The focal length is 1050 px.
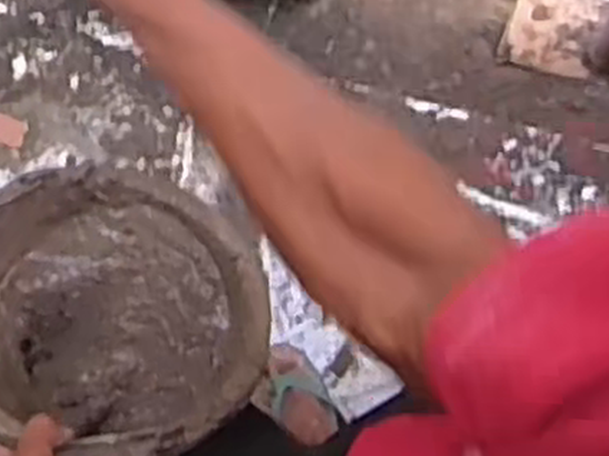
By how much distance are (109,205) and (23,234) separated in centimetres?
7.2

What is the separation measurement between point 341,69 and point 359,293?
3.312 feet

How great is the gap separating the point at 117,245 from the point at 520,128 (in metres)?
0.744

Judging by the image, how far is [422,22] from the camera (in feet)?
4.801

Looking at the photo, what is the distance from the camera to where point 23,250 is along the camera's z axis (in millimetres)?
841

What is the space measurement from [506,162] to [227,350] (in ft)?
2.328

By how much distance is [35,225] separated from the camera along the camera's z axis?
83.7 centimetres

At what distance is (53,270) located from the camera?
0.844 metres

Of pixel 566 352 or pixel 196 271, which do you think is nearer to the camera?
pixel 566 352

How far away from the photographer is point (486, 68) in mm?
1433

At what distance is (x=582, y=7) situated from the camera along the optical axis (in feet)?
4.717

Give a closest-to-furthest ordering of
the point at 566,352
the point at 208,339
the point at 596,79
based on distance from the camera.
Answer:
the point at 566,352
the point at 208,339
the point at 596,79

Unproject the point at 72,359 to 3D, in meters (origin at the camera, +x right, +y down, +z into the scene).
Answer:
(-0.193, 0.109, 0.870)

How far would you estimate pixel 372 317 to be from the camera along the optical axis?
461mm

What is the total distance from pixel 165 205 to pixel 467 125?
2.251ft

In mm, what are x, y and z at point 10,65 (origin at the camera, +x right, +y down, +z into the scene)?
(-424, -236, 1504)

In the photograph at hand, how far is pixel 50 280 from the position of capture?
0.846 metres

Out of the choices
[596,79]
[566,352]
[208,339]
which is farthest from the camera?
[596,79]

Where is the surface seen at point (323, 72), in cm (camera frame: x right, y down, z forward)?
(2.7, -21.6, 145.0)

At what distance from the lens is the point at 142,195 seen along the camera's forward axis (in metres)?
0.846

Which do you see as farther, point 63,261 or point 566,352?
point 63,261

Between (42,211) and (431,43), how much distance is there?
2.492 ft
